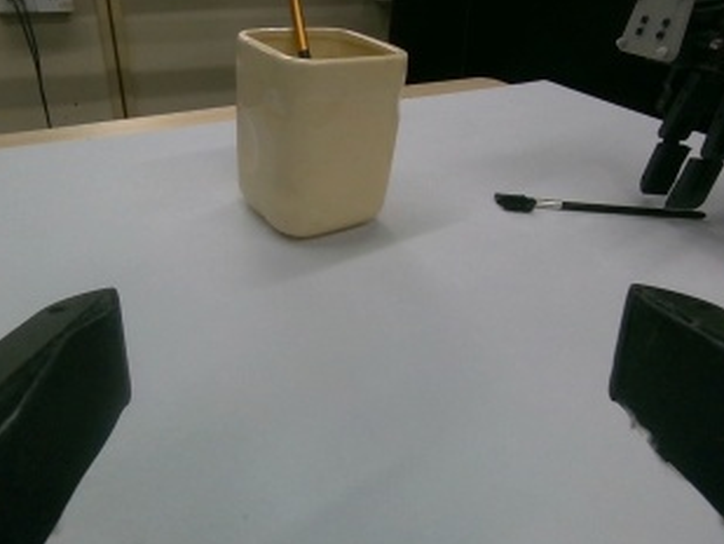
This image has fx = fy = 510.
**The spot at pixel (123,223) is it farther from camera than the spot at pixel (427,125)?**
No.

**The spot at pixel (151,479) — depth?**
17.7 cm.

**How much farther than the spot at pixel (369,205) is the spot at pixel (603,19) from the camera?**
83.0 cm.

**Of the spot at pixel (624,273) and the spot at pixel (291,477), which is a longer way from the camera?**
The spot at pixel (624,273).

